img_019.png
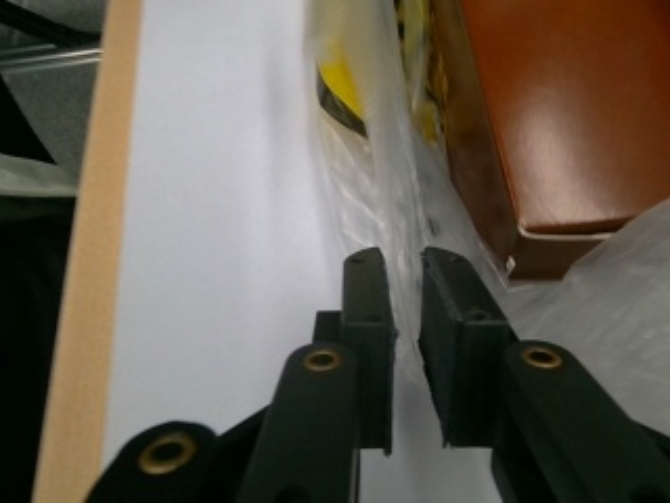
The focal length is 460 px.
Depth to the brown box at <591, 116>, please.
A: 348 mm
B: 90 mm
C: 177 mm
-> B
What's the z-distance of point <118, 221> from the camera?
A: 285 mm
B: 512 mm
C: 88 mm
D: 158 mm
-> D
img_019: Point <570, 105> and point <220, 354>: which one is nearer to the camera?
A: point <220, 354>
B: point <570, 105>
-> B
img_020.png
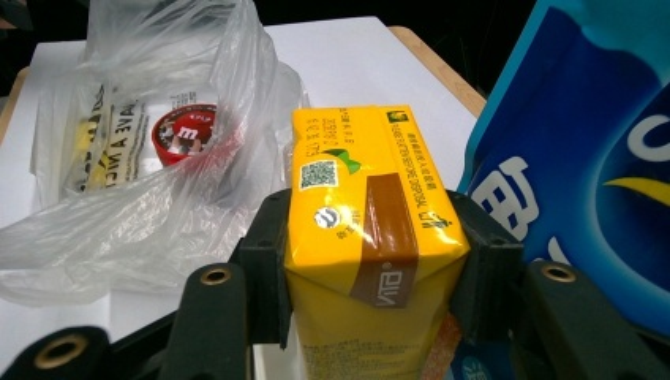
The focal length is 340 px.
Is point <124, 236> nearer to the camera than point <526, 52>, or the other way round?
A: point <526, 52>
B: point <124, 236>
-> A
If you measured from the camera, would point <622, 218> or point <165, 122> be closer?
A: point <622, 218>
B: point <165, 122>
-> A
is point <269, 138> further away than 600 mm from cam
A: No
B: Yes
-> A
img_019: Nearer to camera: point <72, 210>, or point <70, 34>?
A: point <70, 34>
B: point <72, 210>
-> B
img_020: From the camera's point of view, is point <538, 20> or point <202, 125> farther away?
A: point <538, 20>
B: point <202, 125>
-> B
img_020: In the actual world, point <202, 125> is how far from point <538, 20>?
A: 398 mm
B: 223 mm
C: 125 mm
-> B
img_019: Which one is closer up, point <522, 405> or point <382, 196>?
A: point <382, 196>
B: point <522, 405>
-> B
